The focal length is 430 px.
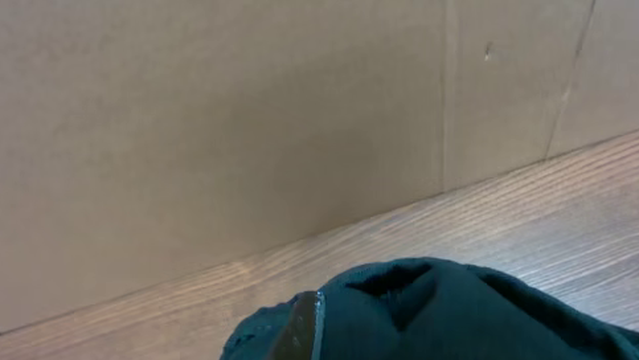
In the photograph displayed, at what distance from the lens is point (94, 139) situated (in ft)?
1.191

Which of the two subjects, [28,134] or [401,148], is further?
[401,148]

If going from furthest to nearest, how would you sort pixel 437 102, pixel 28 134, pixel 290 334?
pixel 437 102 → pixel 28 134 → pixel 290 334

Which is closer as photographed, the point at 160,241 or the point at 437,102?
the point at 437,102

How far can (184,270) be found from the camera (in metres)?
0.603

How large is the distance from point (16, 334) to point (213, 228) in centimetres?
37.1

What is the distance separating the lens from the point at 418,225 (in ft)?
1.879

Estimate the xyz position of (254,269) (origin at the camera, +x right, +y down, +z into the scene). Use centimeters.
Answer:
(-8.9, 12.2, 59.9)

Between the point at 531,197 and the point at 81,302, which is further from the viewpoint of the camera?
the point at 81,302

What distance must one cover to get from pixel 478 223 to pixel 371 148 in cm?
19.5

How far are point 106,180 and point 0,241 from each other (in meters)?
0.149

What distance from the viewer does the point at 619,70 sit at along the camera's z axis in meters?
0.451

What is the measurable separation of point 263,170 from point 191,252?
186mm

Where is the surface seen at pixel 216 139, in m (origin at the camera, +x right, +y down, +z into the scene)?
(-0.095, -0.037, 0.397)

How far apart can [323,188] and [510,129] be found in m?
0.230

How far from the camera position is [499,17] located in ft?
1.163

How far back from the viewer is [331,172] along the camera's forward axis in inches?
19.08

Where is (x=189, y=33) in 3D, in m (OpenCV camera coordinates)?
(-0.091, -0.103, 0.301)

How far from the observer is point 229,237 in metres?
0.553

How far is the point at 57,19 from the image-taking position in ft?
0.889

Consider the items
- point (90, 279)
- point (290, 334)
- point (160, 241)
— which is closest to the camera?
point (290, 334)

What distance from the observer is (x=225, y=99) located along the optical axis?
0.361 m

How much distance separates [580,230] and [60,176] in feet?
1.867
